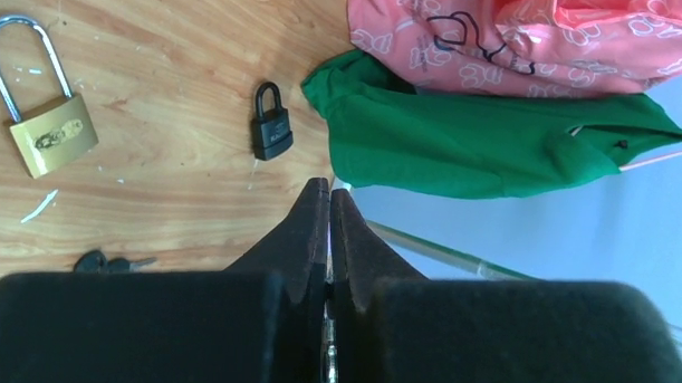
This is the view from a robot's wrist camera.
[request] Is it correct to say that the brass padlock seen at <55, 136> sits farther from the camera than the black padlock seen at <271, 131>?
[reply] no
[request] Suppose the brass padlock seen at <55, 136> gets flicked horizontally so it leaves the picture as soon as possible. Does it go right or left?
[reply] left
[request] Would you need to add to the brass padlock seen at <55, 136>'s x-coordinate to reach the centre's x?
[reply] yes
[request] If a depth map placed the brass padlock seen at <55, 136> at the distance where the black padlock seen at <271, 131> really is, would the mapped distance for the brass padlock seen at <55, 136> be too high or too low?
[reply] too high
